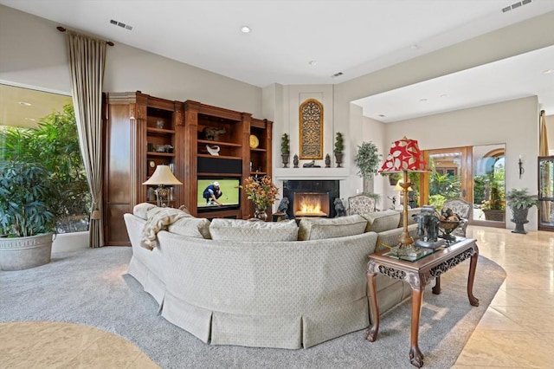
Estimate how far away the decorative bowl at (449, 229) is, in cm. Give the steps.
Opposite edges: (439, 224), (459, 224)
Physical span ≈ 19.5 cm
Apparent span = 459 - 439 = 20 px
Focal length ≈ 260 px
Depth = focal length × physical span / apparent span = 260 × 19.5 / 20 = 253.5 cm
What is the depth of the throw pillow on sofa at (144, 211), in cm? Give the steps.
Opposite edges: (151, 203), (139, 218)
Physical span ≈ 22.0 cm
Apparent span = √((151 - 139)² + (218 - 203)²) = 19 px
Depth = focal length × physical span / apparent span = 260 × 22.0 / 19 = 301.1 cm
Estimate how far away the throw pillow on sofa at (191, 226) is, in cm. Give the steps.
Opposite edges: (167, 229), (210, 235)
Physical span ≈ 35.0 cm
Apparent span = √((210 - 167)² + (235 - 229)²) = 43 px
Depth = focal length × physical span / apparent span = 260 × 35.0 / 43 = 211.6 cm
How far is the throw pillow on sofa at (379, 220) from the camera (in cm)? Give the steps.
Opposite edges: (367, 224), (400, 218)
Physical span ≈ 31.3 cm
Apparent span = √((400 - 367)² + (224 - 218)²) = 34 px
Depth = focal length × physical span / apparent span = 260 × 31.3 / 34 = 239.4 cm
